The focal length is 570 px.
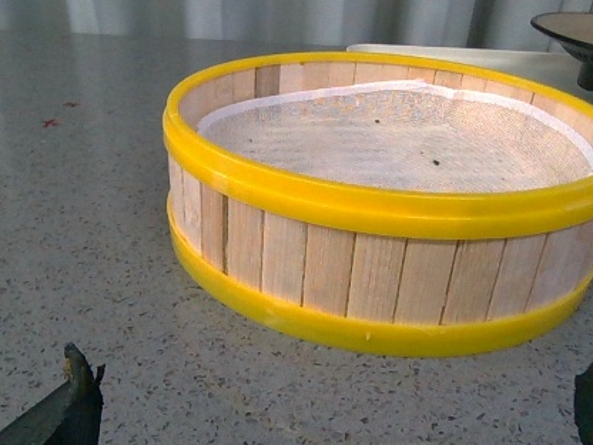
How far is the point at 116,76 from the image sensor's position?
22.38 inches

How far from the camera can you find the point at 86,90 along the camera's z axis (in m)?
0.51

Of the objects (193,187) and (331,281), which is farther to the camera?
(193,187)

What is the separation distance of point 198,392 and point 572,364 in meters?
0.15

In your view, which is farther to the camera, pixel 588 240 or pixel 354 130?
pixel 354 130

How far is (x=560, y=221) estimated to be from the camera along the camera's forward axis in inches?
8.08

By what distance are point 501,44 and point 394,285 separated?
64.0cm

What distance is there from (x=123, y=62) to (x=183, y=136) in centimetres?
44.0

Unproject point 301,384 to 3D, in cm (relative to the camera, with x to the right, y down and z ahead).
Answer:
(0.2, 5.9, 20.4)

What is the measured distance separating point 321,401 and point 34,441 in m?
0.14

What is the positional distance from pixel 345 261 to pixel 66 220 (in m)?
0.17

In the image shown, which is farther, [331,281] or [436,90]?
[436,90]

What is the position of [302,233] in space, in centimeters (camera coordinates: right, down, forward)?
(0.2, 0.4, 20.6)

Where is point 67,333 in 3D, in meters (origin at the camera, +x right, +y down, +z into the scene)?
(-0.091, 0.044, 0.220)

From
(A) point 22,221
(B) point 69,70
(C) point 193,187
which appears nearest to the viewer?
(C) point 193,187

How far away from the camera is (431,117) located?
381 millimetres

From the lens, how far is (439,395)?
203mm

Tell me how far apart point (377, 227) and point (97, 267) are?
13.9 cm

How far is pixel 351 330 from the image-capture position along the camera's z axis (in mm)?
217

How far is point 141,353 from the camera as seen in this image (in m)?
0.21

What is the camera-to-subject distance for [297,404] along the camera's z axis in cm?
19.5

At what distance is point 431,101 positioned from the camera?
15.05 inches

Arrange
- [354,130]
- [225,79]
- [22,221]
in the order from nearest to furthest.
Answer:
[22,221], [225,79], [354,130]
